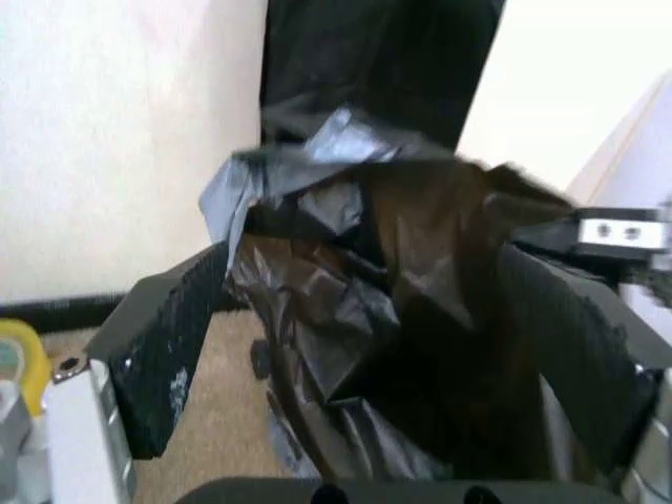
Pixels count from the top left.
As far as I can tell, the point at x=596, y=148 is 67.0 centimetres from the camera.
Checking the point at x=146, y=328 against the point at x=35, y=260, the one with less depth is the point at x=146, y=328.
Looking through the camera, the point at x=22, y=106 is about 36.6 centimetres away.
The z-distance from the camera to the point at x=23, y=250 is 44.4 centimetres.
Relative to the camera, the point at x=65, y=158 sits at a depth of 40.4 centimetres.
